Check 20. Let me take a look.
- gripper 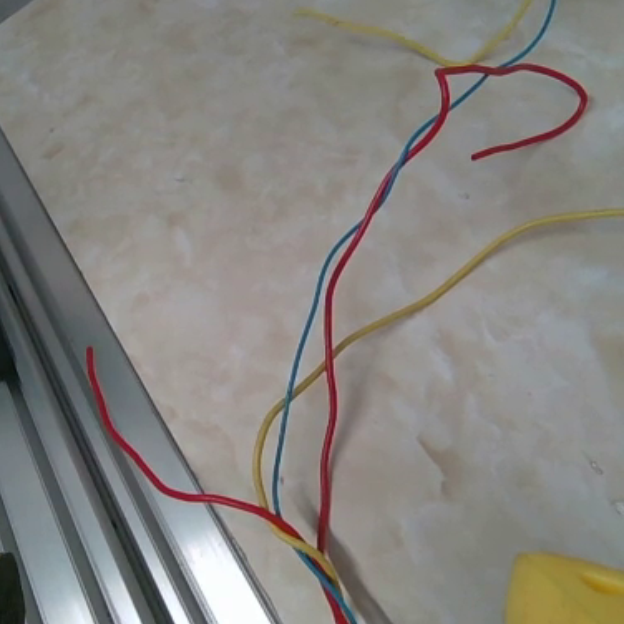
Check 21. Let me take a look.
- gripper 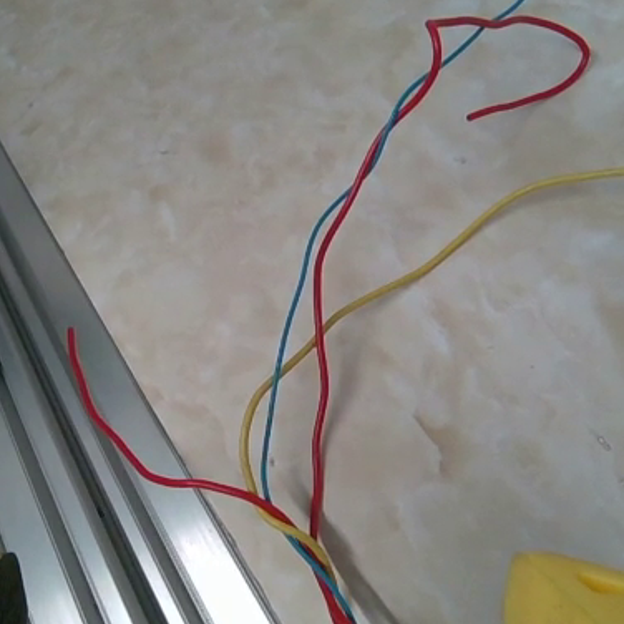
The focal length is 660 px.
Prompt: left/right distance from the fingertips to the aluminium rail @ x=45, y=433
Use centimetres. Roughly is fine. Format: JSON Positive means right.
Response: {"right_cm": -10}

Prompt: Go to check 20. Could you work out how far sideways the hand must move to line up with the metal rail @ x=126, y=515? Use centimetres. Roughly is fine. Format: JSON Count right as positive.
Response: {"right_cm": -6}

